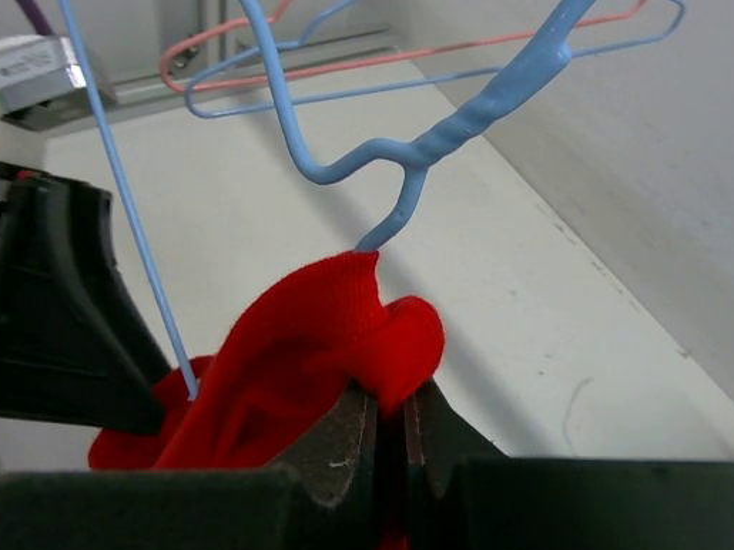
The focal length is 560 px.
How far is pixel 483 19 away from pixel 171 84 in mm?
424

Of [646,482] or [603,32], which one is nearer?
[646,482]

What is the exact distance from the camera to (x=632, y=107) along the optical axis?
25.42 inches

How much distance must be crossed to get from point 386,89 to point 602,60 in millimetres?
323

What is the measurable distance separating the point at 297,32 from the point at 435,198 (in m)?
0.347

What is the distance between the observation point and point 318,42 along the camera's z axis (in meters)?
0.847

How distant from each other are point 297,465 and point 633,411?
0.649 metres

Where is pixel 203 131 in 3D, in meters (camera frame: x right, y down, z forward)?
(-0.207, -0.181, 0.725)

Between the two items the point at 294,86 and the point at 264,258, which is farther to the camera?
the point at 294,86

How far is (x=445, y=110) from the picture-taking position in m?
0.865

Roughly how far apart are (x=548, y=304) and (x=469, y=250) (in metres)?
0.120

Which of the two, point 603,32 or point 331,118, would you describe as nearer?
point 603,32

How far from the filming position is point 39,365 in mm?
244

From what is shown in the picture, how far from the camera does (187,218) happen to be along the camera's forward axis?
64.3cm

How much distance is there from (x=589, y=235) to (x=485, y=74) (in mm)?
273

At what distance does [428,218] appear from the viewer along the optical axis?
2.391ft

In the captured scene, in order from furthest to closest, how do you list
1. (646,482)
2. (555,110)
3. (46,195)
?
(555,110) → (46,195) → (646,482)

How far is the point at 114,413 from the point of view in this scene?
254 millimetres

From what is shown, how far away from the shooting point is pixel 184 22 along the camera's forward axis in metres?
0.753

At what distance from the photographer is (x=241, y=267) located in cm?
62.2

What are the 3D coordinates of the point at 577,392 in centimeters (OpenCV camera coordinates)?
(24.3, 13.5, 62.9)

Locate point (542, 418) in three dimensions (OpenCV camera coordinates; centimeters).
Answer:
(19.2, 15.7, 59.9)

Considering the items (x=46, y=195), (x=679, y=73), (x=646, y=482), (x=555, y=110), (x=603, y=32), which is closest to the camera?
(x=646, y=482)
